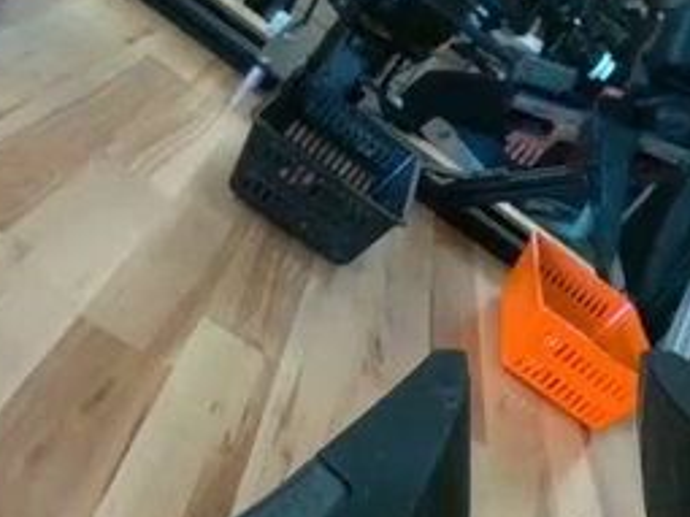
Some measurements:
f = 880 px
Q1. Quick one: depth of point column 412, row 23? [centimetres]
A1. 69.6 cm.

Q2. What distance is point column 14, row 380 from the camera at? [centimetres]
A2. Estimated at 33.8 cm.

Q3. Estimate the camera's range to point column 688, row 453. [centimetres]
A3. It's about 8.0 cm away.

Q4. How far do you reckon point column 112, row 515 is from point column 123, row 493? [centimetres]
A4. They're about 1.2 cm apart.

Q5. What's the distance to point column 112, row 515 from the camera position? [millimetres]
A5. 315 mm from the camera.

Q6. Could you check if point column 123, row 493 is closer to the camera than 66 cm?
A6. Yes

